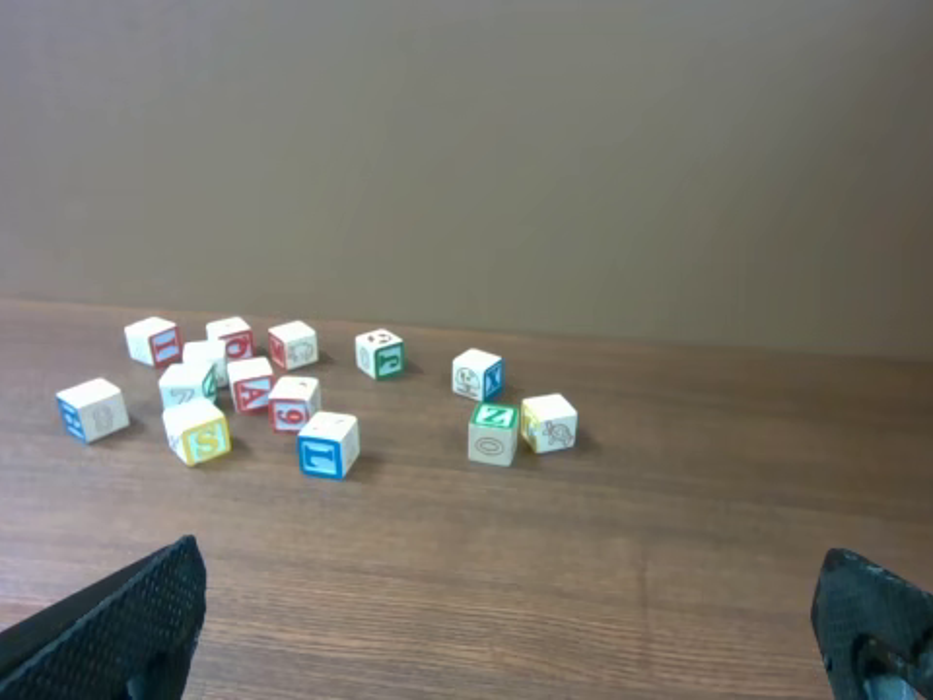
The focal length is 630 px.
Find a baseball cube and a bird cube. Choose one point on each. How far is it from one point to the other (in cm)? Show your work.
Baseball cube: pixel (549, 417), depth ≈ 44.4 cm
Bird cube: pixel (92, 409), depth ≈ 42.9 cm
Difference across the image ≈ 31.4 cm
Depth difference = 44.4 - 42.9 = 1.5 cm
Total distance = sqrt(difference across the image^2 + depth difference^2) = sqrt(31.4^2 + 1.5^2) = 31.4 cm
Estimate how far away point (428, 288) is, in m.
0.631
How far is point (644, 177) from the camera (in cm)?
57.4
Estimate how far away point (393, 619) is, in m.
0.315
